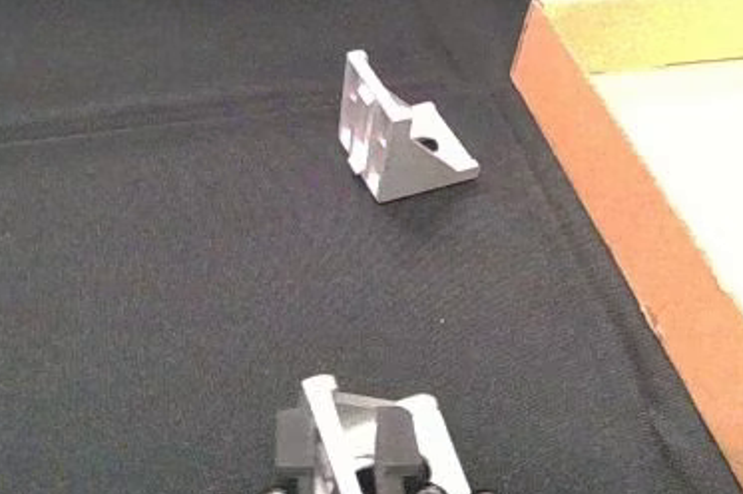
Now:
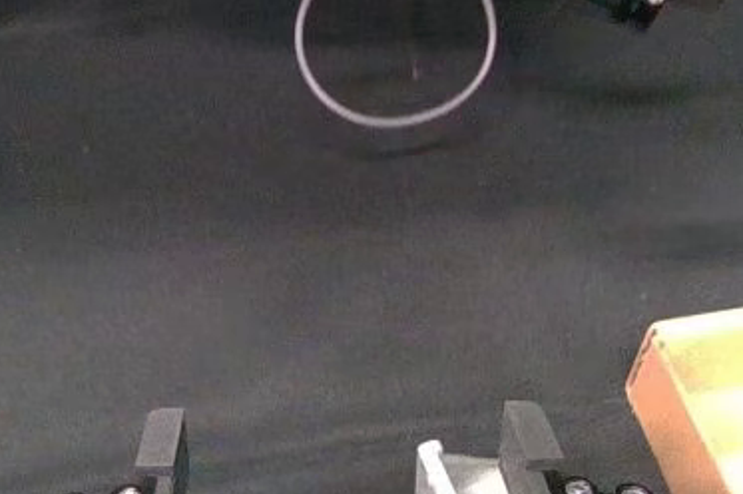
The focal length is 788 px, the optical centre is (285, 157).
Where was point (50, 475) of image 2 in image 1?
[4, 126]
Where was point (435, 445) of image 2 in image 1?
[360, 54]
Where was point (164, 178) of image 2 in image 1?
out of view
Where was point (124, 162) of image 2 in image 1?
out of view
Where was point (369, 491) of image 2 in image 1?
[296, 136]
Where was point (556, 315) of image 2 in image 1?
[454, 31]
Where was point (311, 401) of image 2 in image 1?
[244, 80]
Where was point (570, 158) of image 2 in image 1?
out of view
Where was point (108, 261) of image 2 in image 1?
out of view
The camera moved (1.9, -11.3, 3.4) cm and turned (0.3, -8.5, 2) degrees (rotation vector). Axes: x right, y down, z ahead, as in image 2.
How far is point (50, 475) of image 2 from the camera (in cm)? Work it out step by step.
In image 1: (4, 126)
Lens distortion: small
Without the rotation = (4, 126) rotated by (-0.3, 8.5, -2) degrees = (129, 139)
Disparity in y = 139 − 475 = -336 px
Pixels from centre = 139 − 157 = -18 px
Depth = (focal length × move down − pixels from centre × move ahead) / disparity = (788 × (-11.3) − (-18) × 3.4) / (-336) = (-8904.4 − (-61.2)) / (-336) = -8843.2 / (-336) = 26.3 cm
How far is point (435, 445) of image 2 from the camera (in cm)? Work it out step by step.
In image 1: (360, 54)
Lens distortion: small
Without the rotation = (360, 54) rotated by (-0.3, 8.5, -2) degrees = (477, 51)
Disparity in y = 51 − 445 = -394 px
Pixels from centre = 51 − 157 = -106 px
Depth = (focal length × move down − pixels from centre × move ahead) / disparity = (788 × (-11.3) − (-106) × 3.4) / (-394) = (-8904.4 − (-360.4)) / (-394) = -8544 / (-394) = 21.7 cm
